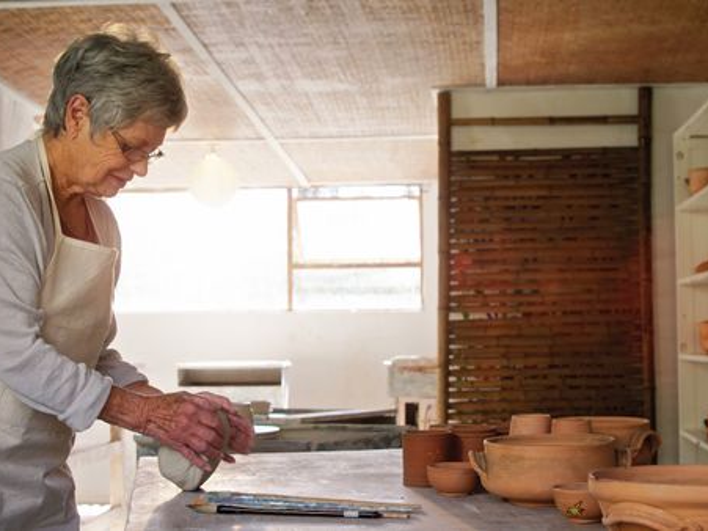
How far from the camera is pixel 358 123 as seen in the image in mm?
6139

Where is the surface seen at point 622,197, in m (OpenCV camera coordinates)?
(1.42, -0.36, 5.27)

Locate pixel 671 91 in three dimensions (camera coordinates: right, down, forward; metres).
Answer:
(1.71, -0.94, 5.36)

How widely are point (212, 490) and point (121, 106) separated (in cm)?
85

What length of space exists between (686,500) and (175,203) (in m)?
8.45

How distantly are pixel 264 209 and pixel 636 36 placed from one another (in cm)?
515

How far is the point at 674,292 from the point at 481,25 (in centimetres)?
193

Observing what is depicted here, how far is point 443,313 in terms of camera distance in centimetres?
528

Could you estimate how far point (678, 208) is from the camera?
16.2 feet

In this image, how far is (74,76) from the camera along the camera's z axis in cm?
209

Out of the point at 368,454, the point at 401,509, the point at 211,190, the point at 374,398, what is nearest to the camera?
the point at 401,509

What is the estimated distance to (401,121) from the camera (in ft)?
20.1

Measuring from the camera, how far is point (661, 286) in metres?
5.33

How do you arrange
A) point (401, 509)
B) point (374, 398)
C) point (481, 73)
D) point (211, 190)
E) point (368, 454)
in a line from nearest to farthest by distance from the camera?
1. point (401, 509)
2. point (368, 454)
3. point (481, 73)
4. point (211, 190)
5. point (374, 398)

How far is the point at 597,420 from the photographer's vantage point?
210 cm

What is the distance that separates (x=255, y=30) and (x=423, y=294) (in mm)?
5064

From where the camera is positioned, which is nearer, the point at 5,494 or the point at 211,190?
the point at 5,494

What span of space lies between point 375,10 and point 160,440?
2572mm

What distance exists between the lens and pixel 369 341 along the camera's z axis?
30.0ft

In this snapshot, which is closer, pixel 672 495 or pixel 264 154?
pixel 672 495

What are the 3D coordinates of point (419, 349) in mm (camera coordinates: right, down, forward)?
(597, 760, 9064)

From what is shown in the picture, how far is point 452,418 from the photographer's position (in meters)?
5.26

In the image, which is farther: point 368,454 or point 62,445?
point 368,454
